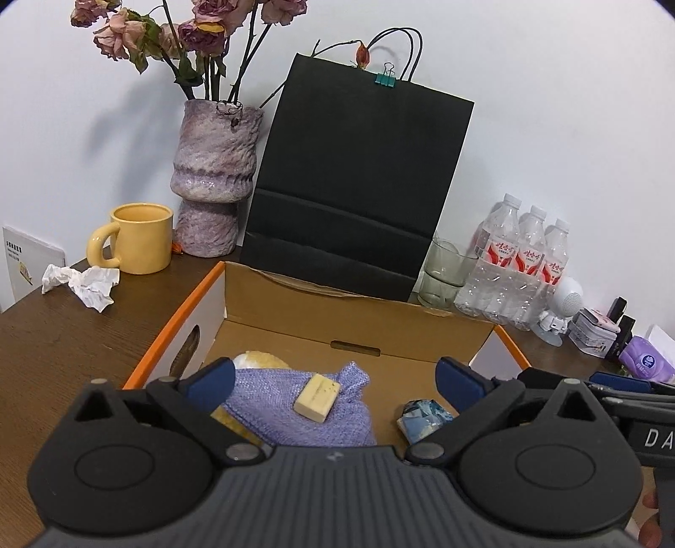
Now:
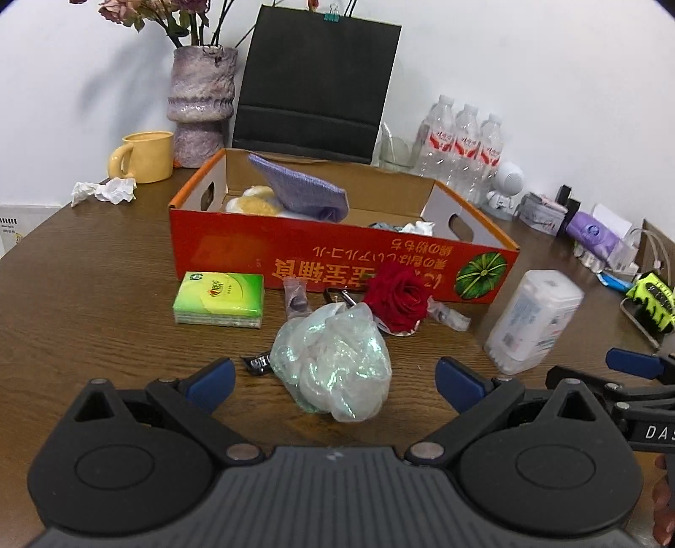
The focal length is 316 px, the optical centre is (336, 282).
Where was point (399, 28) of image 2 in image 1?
[471, 104]
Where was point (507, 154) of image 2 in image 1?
[569, 266]
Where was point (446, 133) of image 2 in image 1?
[508, 245]
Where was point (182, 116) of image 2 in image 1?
[186, 192]
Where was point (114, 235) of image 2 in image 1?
[72, 369]
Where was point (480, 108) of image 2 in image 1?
[547, 212]
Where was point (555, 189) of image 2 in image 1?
[610, 302]
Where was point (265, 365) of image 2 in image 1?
out of view
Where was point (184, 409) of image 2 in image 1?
on the gripper
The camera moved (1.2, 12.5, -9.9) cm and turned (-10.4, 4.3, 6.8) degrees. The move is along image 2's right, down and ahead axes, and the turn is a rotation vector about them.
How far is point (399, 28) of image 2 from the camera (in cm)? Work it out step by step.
In image 1: (471, 104)
Lens distortion: too large to triangulate
Depth ~ 39.8 cm
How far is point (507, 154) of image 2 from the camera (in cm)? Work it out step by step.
In image 1: (569, 266)
Lens distortion: too large to triangulate
Depth ~ 64.1 cm
